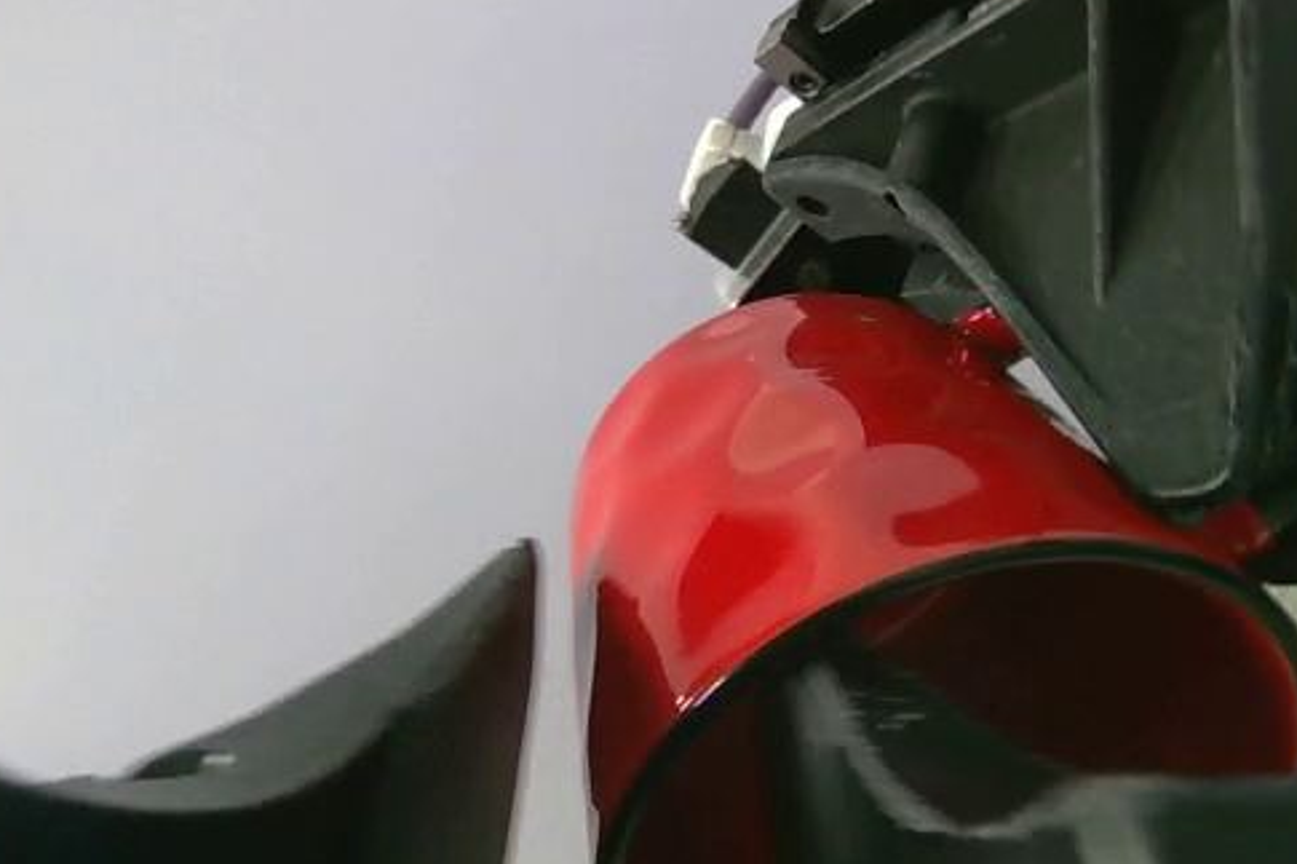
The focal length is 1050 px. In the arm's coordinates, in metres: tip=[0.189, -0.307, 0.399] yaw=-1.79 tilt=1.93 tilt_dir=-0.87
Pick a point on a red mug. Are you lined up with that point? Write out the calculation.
Red mug: at (824, 458)
Where the gripper would land if lowered vertically: (644, 577)
Gap right in the image ≈ 0.030 m
Gap up in the image ≈ -0.020 m, ignoring height (the point only appears above the landing spot because of the viewpoint)
Image right, in the arm's axes = (cos(yaw), sin(yaw)) = (cos(-1.79), sin(-1.79)) = (-0.217, -0.976)
Image up, in the arm's axes = (-sin(yaw), cos(yaw)) = (0.976, -0.217)
Move = gap right * image right + gap up * image up = 0.030 * (-0.217, -0.976) + (-0.020) * (0.976, -0.217) = (-0.026, -0.025) m
New position = tip + move = (0.189, -0.307) + (-0.026, -0.025) = (0.163, -0.332) m
Length of the move = sqrt((-0.026)^2 + (-0.025)^2) = 0.036 m
Lined up (within 0.02 m)? 0.036 >= 0.02, so no
